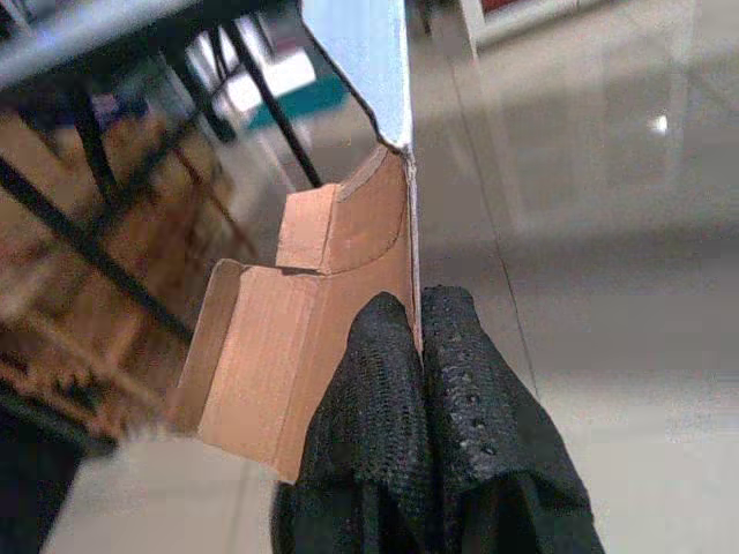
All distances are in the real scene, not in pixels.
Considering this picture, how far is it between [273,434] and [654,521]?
61.5cm

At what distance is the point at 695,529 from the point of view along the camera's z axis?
1.882 feet

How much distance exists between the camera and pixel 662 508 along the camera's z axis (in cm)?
59.8

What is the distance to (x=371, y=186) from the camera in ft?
0.632

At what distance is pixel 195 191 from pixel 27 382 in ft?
1.748

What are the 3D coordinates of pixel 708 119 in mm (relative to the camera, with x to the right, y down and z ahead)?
(716, -330, 990)

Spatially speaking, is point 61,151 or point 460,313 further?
point 61,151

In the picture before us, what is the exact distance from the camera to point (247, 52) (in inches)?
40.23

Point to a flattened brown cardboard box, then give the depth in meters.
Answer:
(295, 335), 0.211 meters

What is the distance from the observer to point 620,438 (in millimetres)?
669

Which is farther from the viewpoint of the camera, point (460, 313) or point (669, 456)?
point (669, 456)

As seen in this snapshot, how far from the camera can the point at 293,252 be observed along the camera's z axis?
22.4 centimetres

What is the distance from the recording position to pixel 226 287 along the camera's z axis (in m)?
0.230

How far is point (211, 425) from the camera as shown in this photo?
0.213m

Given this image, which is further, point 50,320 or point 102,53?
point 50,320

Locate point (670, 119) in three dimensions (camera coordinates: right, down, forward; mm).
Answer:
(664, -345, 1035)

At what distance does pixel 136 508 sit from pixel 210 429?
852mm

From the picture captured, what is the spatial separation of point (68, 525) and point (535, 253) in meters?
1.065
